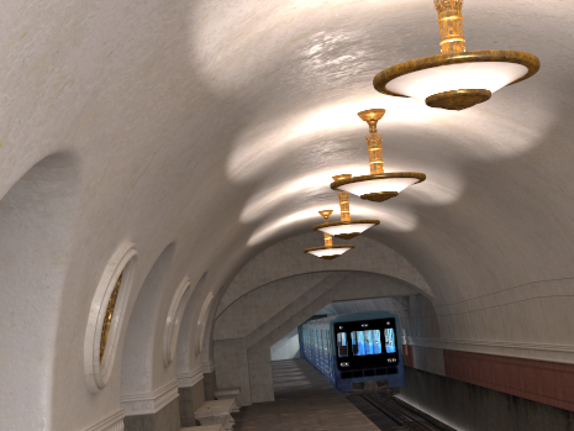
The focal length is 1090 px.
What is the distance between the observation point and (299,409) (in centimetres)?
2416

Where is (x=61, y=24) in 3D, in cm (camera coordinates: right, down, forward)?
(-89, -75, 441)

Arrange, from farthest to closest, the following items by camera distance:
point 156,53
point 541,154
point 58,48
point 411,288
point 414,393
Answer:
point 414,393 > point 411,288 > point 541,154 > point 156,53 > point 58,48

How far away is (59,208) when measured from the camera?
649cm

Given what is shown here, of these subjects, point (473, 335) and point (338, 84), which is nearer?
point (338, 84)

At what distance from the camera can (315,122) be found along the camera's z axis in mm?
11448

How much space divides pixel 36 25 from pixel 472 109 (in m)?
7.45

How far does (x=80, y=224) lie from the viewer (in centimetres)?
677

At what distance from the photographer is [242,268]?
2560 centimetres

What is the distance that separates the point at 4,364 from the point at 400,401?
3059 centimetres

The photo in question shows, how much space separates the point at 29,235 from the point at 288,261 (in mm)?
19172

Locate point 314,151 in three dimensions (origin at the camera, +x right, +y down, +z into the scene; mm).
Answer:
(334, -780, 13403)

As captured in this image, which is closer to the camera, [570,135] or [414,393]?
[570,135]

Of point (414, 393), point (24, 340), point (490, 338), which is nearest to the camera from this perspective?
point (24, 340)

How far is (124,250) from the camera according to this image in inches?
335

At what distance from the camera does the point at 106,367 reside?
8929mm

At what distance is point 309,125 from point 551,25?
387cm

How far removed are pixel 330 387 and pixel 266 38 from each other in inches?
984

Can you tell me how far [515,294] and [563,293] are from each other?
2.82m

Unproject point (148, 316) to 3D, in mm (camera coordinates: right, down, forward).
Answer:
(-1624, 1194, 12914)

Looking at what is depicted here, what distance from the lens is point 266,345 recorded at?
27970 mm

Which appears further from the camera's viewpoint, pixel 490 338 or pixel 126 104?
pixel 490 338

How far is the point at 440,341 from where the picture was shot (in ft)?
87.1
